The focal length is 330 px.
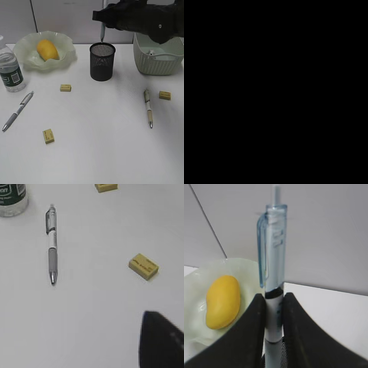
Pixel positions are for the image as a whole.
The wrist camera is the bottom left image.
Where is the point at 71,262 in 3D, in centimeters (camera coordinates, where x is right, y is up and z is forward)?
(-2.8, 1.8, 44.5)

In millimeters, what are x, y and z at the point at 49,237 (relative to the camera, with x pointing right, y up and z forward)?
(-60, 55, 461)

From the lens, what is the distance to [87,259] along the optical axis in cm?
44.9

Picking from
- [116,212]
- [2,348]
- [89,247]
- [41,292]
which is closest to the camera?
[2,348]

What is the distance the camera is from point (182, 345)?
9.6 cm

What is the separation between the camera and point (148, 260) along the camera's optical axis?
1.441ft

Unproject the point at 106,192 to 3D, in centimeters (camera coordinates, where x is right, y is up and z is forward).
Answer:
(2.3, 13.6, 53.3)

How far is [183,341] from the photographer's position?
0.324ft

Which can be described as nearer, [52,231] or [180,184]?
[52,231]

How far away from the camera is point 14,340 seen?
376 mm

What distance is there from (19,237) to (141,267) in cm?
17.7

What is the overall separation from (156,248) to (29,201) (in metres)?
0.210

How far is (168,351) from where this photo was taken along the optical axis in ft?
0.317

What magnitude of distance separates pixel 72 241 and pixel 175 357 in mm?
384

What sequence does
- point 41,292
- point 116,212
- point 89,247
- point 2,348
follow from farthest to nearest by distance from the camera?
1. point 116,212
2. point 89,247
3. point 41,292
4. point 2,348

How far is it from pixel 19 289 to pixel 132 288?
0.470 feet

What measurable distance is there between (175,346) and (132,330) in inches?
11.83

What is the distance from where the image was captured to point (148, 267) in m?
0.431

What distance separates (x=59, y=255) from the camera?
452mm

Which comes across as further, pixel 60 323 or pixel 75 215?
pixel 75 215

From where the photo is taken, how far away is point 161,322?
0.110 meters

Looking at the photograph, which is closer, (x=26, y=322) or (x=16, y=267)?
(x=26, y=322)

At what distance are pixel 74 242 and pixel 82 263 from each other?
4.0cm
